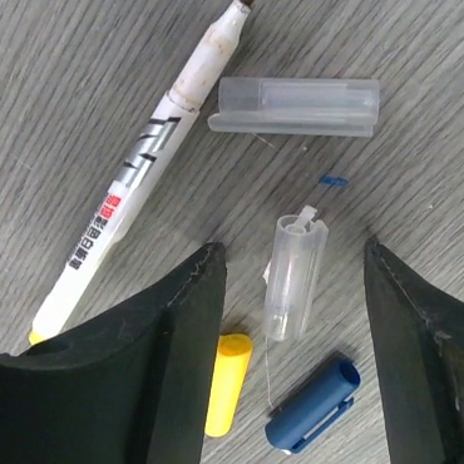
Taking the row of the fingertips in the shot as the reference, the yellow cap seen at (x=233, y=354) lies below it.
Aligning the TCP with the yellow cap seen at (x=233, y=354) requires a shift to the left.
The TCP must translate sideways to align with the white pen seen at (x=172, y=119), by 3.0cm left.
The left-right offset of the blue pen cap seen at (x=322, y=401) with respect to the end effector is 1.1cm right.
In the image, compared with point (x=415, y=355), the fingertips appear higher.
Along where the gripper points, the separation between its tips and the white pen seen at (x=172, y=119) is 1.2cm.
